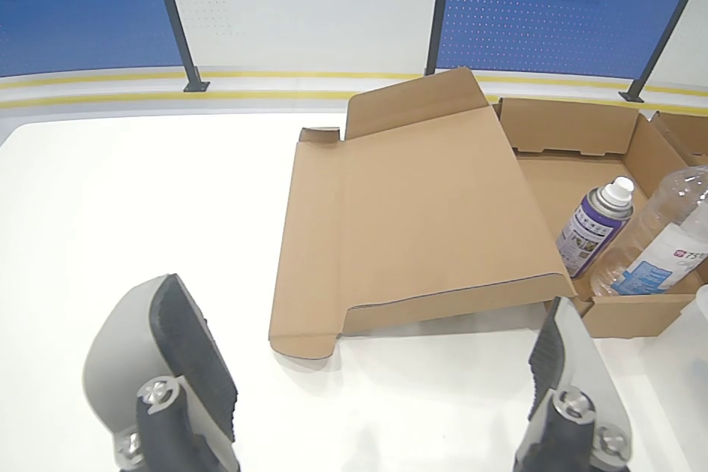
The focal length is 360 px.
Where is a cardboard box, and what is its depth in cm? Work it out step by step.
Position in the image: (411, 218)
Edge pixels: (282, 240), (523, 180)
Span in pixels = √((523 − 282)² + (240 − 180)²) = 248 px
Physical span ≈ 26.6 cm
Distance from the camera = focal length × physical span / span in pixels = 360 × 26.6 / 248 = 38.6 cm
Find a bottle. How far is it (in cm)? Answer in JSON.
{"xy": [694, 210], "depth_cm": 27.2}
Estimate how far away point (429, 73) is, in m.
2.179
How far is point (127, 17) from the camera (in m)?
1.876
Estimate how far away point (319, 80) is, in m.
2.228
